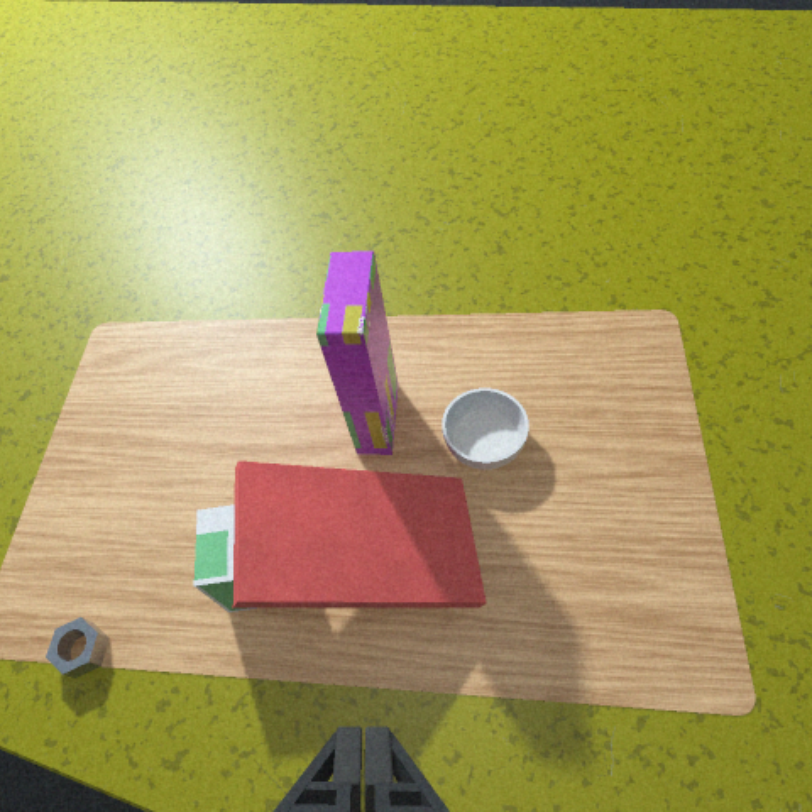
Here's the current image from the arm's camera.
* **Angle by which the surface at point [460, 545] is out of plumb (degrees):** 62 degrees
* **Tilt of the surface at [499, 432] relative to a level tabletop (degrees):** 0 degrees
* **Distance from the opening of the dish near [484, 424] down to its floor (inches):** 0.8 inches
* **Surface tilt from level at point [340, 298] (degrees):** 0 degrees
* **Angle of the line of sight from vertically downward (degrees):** 32 degrees
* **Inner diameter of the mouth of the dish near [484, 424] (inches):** 2.2 inches
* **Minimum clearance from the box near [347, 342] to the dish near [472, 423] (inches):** 1.5 inches
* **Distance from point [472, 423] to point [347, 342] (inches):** 6.2 inches
